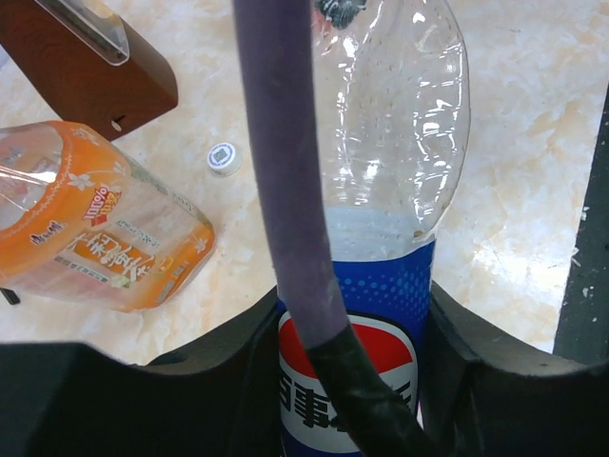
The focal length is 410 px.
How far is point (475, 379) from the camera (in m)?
0.07
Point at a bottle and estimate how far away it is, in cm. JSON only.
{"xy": [74, 230], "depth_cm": 23.7}
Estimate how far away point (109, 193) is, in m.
0.24
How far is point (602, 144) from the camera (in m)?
0.32
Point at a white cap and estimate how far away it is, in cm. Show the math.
Location: (223, 159)
Endpoints: (211, 169), (235, 150)
Apparent size = √((235 − 211)² + (169 − 150)²) = 31 px
Physical size ≈ 2.8 cm
Depth = focal length × physical size ÷ apparent size = 410 × 2.8 ÷ 31 = 37.0 cm
